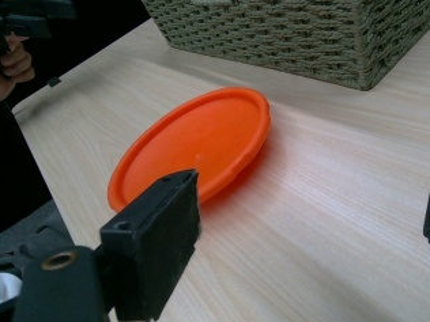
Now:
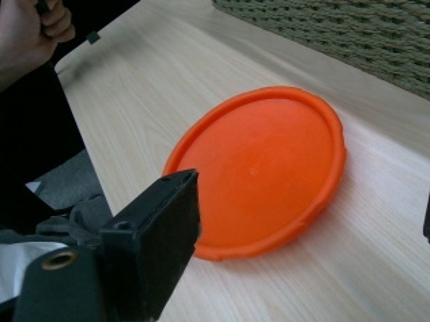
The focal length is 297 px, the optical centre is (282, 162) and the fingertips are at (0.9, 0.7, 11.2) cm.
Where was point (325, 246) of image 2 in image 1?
[259, 201]
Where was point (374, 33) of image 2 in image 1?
[292, 36]
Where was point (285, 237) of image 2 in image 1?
[217, 195]
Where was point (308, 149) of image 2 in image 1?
[244, 130]
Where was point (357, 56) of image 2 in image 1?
[284, 61]
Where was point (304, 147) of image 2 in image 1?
[240, 130]
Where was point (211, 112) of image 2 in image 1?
[162, 117]
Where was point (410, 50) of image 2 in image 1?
[319, 45]
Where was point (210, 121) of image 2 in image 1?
[161, 125]
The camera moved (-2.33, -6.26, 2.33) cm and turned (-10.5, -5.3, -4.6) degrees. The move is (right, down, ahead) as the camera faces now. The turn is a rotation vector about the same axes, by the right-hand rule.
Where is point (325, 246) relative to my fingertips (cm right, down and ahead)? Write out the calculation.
Match in image 1: (259, 201)
Lens distortion: small
With the camera's turn undone = (259, 201) rotated by (10.5, 5.3, 4.6) degrees = (286, 145)
Shift in y = 145 - 246 = -101 px
Pixels from centre = 145 - 162 = -17 px
Depth = (focal length × move down - pixels from centre × move ahead) / shift = (297 × (-6.26) - (-17) × 2.33) / (-101) = (-1859.22 - (-39.61)) / (-101) = -1819.61 / (-101) = 18.0 cm
Right of the camera = (x - centre x) × depth / focal length = (325 - 282) × 18.0 / 297 = 2.6 cm
Down from the camera = (y - centre y) × depth / focal length = (246 - 162) × 18.0 / 297 = 5.1 cm
From the fingertips = (right, down, depth) - fingertips = (2.6, 5.1, 18.0) - (0.9, 0.7, 11.2) = (1.7, 4.4, 6.8) cm
If I closed now, would that point be between the fingertips? no
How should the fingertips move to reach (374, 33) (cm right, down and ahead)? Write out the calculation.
Match in image 1: (292, 36)
Lens distortion: small
With the camera's turn undone = (292, 36) rotated by (10.5, 5.3, 4.6) degrees = (336, -34)
Shift in y = -34 - 33 = -67 px
Pixels from centre = -34 - 162 = -196 px
Depth = (focal length × move down - pixels from centre × move ahead) / shift = (297 × (-6.26) - (-196) × 2.33) / (-67) = (-1859.22 - (-456.68)) / (-67) = -1402.54 / (-67) = 20.9 cm
Right of the camera = (x - centre x) × depth / focal length = (374 - 282) × 20.9 / 297 = 6.5 cm
Down from the camera = (y - centre y) × depth / focal length = (33 - 162) × 20.9 / 297 = -9.1 cm
From the fingertips = (right, down, depth) - fingertips = (6.5, -9.1, 20.9) - (0.9, 0.7, 11.2) = (5.6, -9.8, 9.7) cm
If I closed now, would that point be between the fingertips? no
